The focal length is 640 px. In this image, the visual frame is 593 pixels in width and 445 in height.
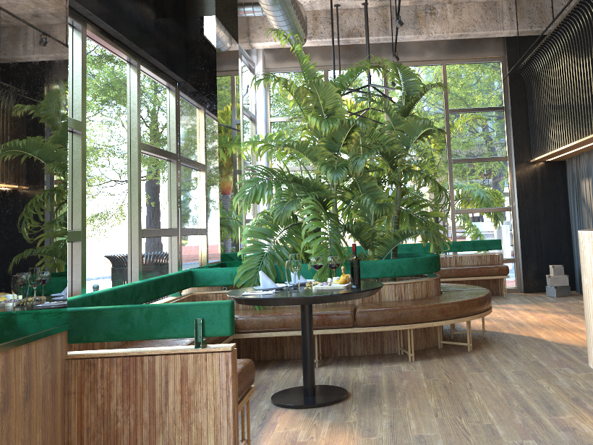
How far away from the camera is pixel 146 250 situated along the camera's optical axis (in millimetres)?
5585

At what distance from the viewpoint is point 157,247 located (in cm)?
584

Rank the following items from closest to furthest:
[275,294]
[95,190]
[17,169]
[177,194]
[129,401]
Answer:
[17,169], [129,401], [275,294], [95,190], [177,194]

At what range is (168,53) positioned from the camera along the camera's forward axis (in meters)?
5.77

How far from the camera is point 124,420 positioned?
10.6ft

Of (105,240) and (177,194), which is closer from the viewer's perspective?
(105,240)

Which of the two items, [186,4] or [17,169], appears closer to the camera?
[17,169]

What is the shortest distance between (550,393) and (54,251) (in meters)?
3.16

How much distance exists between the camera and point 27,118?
9.62ft

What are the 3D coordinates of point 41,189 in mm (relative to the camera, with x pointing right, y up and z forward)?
(-1135, 155, 3048)

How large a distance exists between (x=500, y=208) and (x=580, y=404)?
6.31m

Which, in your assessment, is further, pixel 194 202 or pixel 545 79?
pixel 545 79

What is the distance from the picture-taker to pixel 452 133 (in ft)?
33.1

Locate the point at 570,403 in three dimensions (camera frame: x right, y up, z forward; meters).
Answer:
(1.71, -1.14, 3.98)

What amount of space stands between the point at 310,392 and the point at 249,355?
157 centimetres

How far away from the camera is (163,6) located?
5.65m

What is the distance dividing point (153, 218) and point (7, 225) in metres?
2.98

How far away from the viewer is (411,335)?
5526 millimetres

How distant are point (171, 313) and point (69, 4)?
2150 mm

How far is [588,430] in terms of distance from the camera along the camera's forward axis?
11.4ft

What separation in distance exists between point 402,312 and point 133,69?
2.98m

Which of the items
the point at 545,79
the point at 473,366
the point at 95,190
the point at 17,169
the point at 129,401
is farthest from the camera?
the point at 545,79

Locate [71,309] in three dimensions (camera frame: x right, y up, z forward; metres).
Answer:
(-1.06, -0.41, 3.30)
